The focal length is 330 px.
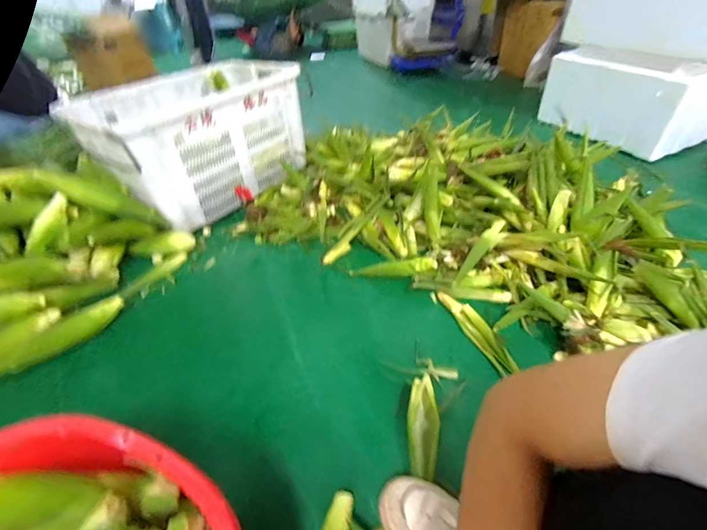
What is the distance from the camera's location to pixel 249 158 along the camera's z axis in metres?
1.112

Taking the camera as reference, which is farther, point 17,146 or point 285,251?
point 17,146

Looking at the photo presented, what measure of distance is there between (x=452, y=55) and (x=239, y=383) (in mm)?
2436

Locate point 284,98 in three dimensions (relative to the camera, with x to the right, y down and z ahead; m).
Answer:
(-0.223, -0.546, 1.100)

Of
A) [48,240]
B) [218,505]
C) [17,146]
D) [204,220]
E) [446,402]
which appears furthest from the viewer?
[17,146]

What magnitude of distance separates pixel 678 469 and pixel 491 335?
58.3 centimetres

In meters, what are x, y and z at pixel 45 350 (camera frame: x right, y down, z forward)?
(-0.656, 0.183, 0.732)

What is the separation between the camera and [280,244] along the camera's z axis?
102.3 cm

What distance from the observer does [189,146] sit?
94.2 cm

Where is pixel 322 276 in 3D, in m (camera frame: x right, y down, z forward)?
(-0.080, 0.029, 0.892)

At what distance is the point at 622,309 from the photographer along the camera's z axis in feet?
2.327

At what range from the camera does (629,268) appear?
727mm

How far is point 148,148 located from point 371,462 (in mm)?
897

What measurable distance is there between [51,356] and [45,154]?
973 millimetres

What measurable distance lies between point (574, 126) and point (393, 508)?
1.962 metres

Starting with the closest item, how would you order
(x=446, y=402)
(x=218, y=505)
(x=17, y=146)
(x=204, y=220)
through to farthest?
(x=218, y=505) → (x=446, y=402) → (x=204, y=220) → (x=17, y=146)

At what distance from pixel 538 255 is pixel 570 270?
8.5 centimetres

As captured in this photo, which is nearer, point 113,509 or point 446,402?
point 113,509

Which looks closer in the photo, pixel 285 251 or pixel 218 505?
pixel 218 505

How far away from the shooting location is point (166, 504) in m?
0.423

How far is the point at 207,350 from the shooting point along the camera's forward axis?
31.88 inches

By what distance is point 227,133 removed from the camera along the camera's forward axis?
102.7 cm

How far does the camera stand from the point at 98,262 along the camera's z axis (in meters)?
0.894
